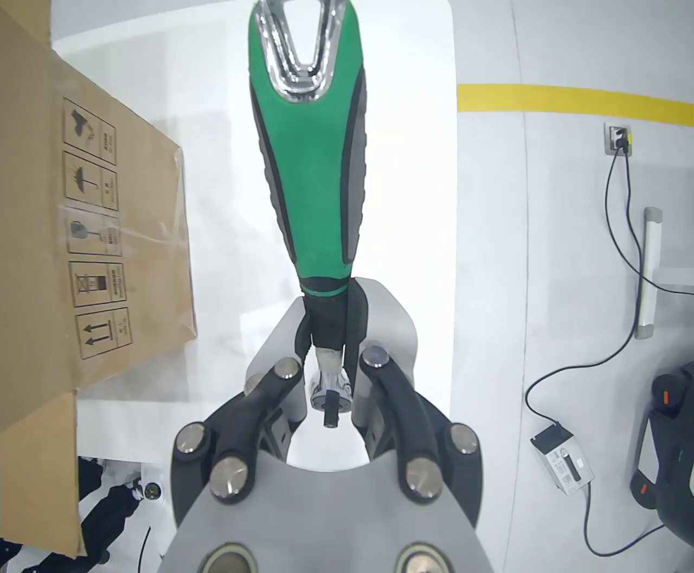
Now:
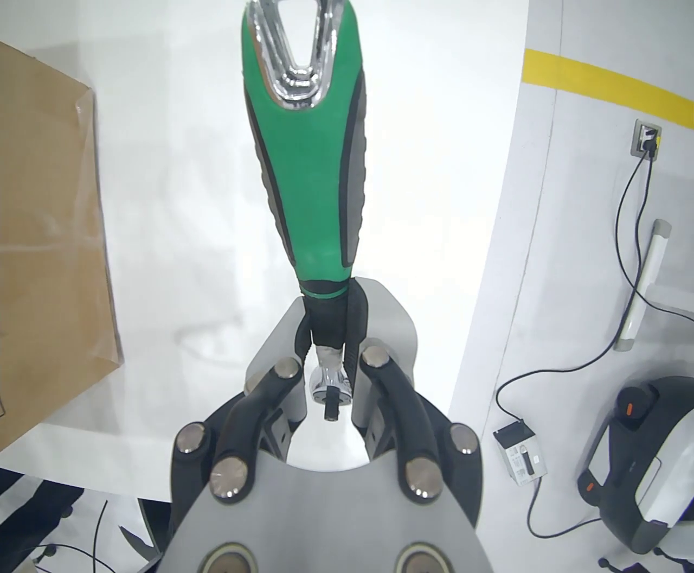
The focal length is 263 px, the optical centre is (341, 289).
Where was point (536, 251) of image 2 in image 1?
[535, 251]
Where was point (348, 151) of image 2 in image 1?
on the gripper
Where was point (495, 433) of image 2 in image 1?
[533, 439]
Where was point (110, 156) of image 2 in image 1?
[194, 188]
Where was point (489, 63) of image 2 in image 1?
[432, 101]
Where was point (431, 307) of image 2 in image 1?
[422, 269]
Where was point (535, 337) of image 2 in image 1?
[553, 334]
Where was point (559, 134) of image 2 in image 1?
[534, 147]
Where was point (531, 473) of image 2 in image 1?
[578, 479]
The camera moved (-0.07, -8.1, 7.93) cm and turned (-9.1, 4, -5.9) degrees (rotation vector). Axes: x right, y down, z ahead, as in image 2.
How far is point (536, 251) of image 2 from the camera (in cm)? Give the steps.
Same point in image 1: (535, 251)
Lens distortion: too large to triangulate
Depth by eye: about 80.5 cm
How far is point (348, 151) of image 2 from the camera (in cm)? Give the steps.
Same point in image 1: it moves with the camera, so can't triangulate
Depth by eye: about 6.4 cm
